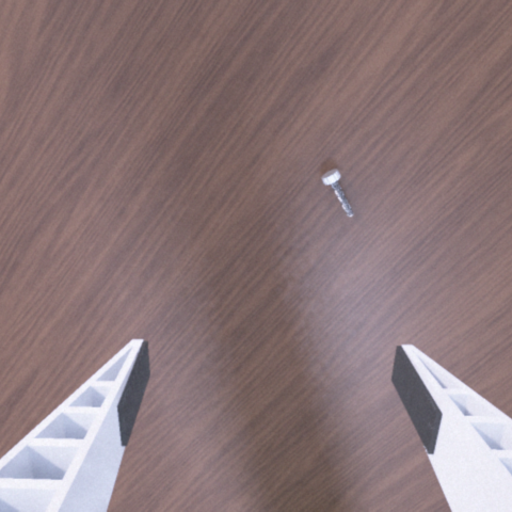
Along the gripper's forward direction, how far do the fingertips have left to the spot at 329,77?
Answer:
Around 0.177 meters
For the gripper to line up with the bolt near 332,180, what vertical move in the gripper's frame is needed?
Answer:
0.027 meters up
sideways move needed to align with the bolt near 332,180?
Answer:
0.050 meters to the right
What about the spot at 42,325, within 0.2 meters of the jaw tips? Yes or no?
Answer:
No
Compute the lateral displacement of the spot at 329,77 from the center of the fingertips.
Answer:
0.044 meters to the right
In the wrist image, what vertical offset does the spot at 329,77 have from the end effector's pointing axis?
Answer:
0.091 meters up
If the end effector should aim straight at the spot at 321,30, what in-plane move is needed?
Answer:
0.037 meters to the right; 0.118 meters up
